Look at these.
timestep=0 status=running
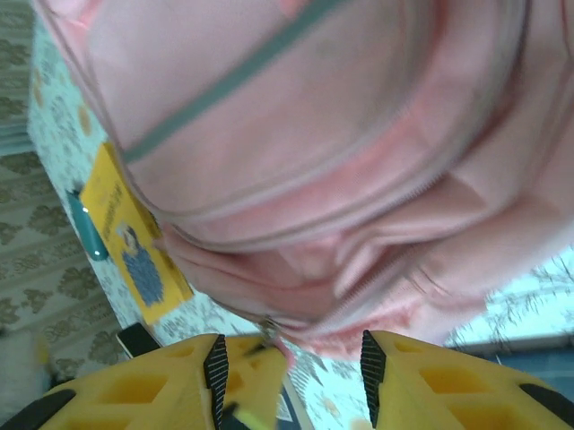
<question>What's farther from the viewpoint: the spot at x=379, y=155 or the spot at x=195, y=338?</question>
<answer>The spot at x=379, y=155 sits farther back.</answer>
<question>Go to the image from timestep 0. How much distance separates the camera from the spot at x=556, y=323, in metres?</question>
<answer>0.155m from the camera.</answer>
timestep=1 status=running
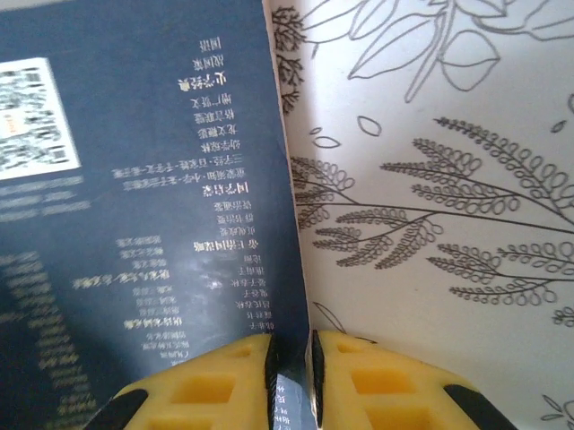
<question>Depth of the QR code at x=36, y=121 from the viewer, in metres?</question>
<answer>I'd say 0.082m.</answer>
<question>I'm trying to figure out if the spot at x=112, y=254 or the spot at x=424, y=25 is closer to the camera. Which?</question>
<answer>The closer one is the spot at x=424, y=25.</answer>
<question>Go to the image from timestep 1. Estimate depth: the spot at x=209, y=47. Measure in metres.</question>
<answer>0.076m, roughly.</answer>
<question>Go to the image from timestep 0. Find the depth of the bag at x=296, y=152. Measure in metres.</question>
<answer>Roughly 0.154m.</answer>
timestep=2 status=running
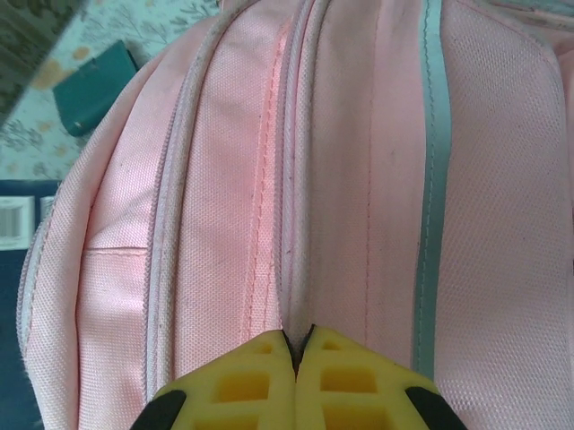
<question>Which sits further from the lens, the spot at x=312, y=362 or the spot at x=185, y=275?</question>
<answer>The spot at x=185, y=275 sits farther back.</answer>
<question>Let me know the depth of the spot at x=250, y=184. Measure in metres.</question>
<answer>Roughly 0.115m from the viewpoint.</answer>
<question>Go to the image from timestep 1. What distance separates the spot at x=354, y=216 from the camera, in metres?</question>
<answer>Looks like 0.079m.</answer>
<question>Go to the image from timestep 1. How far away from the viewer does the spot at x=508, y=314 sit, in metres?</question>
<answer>0.070m from the camera.</answer>
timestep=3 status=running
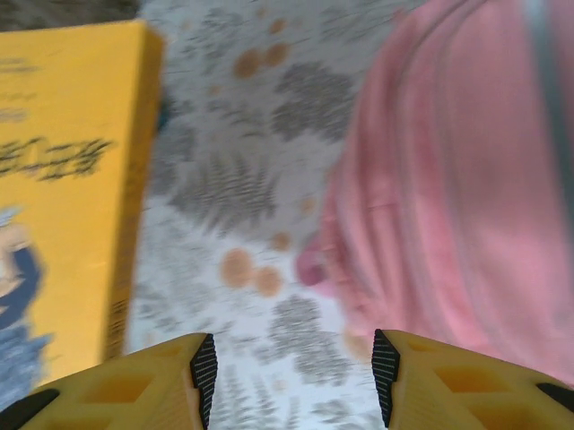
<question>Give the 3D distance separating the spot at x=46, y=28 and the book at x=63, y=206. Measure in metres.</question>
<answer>It comes to 0.563m.</answer>
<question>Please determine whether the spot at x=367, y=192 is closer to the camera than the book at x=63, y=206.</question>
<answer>no</answer>
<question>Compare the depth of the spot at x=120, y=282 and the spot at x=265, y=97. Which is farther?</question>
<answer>The spot at x=265, y=97 lies farther out.</answer>
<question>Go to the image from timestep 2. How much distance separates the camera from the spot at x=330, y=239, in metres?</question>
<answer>It's about 0.106m away.</answer>
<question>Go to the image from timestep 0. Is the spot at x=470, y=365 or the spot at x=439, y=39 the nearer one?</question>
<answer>The spot at x=470, y=365 is nearer.</answer>
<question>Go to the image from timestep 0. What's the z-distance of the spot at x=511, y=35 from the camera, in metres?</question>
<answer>Approximately 0.106m.</answer>
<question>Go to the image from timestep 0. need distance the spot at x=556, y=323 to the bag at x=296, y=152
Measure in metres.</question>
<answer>About 0.140m apart.</answer>
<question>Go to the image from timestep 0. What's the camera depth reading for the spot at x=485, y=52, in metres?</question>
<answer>The camera is 0.110m from the spot at x=485, y=52.</answer>
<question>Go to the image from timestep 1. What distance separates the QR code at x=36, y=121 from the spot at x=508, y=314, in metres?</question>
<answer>The distance is about 0.113m.</answer>
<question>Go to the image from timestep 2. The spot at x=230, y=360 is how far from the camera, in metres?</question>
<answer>0.073m, roughly.</answer>
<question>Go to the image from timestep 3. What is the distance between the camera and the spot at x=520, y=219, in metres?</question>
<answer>Close to 0.166m.</answer>
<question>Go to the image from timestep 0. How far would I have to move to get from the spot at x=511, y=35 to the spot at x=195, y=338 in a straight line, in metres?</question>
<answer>Approximately 0.126m.</answer>
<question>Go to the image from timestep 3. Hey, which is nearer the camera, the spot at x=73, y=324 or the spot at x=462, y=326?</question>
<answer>Going with the spot at x=73, y=324.</answer>
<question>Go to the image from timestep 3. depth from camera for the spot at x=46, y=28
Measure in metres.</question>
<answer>About 0.533m from the camera.</answer>
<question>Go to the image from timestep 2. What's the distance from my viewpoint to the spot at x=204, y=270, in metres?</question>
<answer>Close to 0.109m.</answer>
